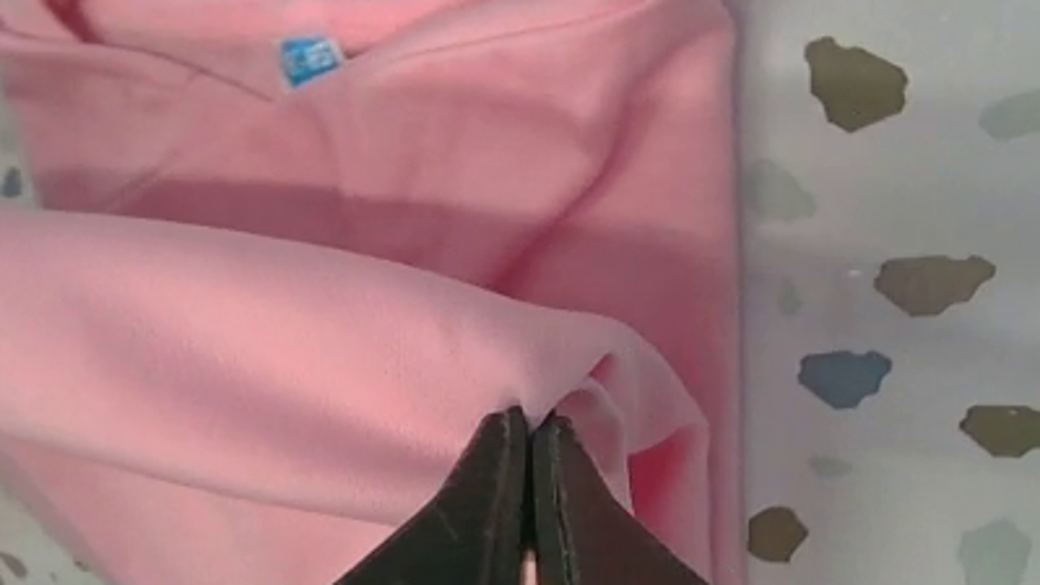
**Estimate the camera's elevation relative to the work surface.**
The camera is at 185 mm.

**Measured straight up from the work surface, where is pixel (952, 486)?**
It's 0 mm up.

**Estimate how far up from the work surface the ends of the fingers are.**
The tips are 75 mm up.

